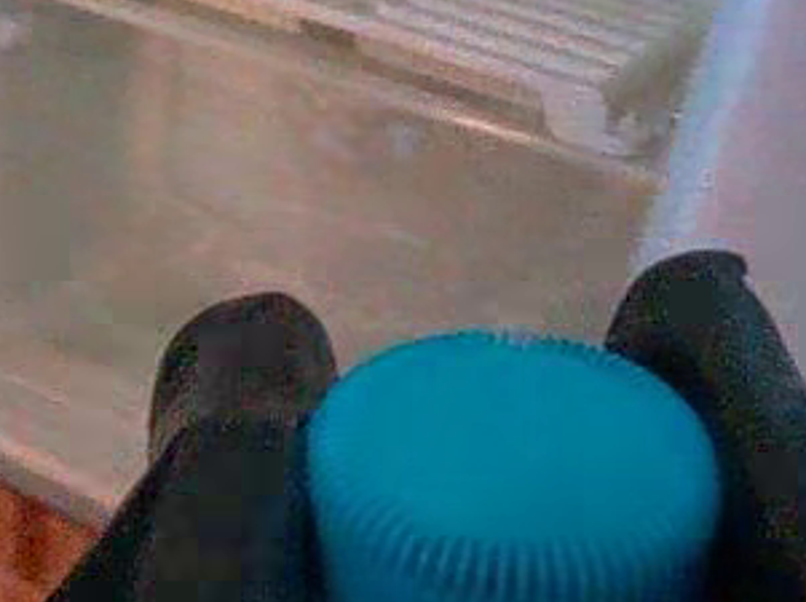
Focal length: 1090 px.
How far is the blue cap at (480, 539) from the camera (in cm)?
7.2
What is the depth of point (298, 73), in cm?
50.2
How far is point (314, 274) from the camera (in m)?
0.56
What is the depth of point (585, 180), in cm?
44.8
